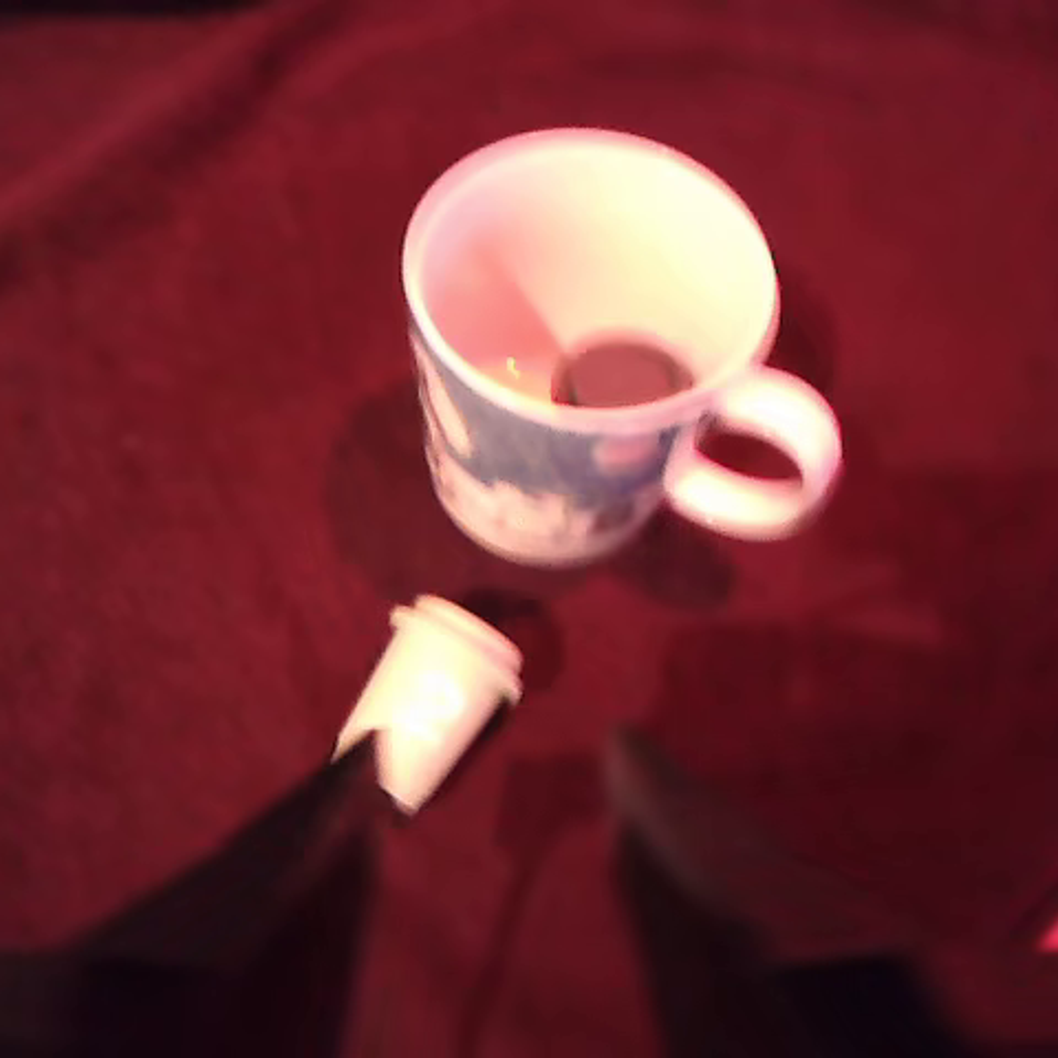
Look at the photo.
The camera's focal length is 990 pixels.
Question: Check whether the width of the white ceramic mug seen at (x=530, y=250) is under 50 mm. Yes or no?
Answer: no

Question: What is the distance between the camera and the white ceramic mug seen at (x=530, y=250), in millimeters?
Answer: 259 mm

